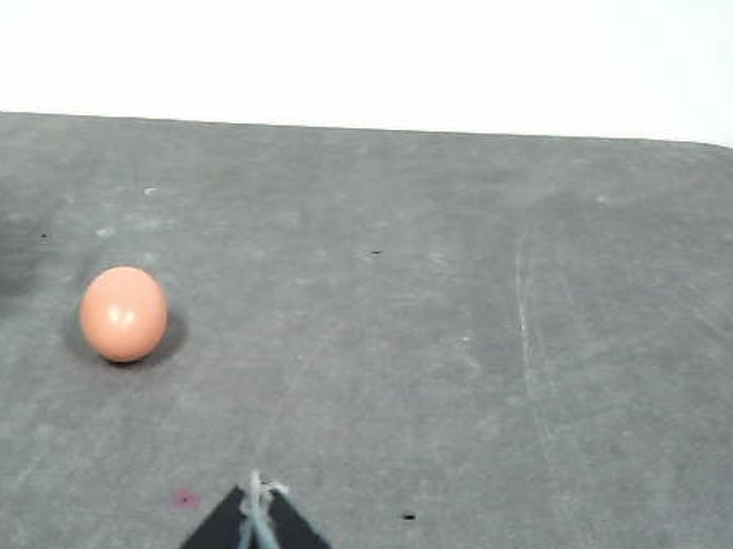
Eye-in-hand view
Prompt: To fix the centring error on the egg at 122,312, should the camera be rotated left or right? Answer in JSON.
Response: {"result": "left"}

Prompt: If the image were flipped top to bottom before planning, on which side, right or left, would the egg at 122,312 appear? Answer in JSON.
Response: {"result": "left"}

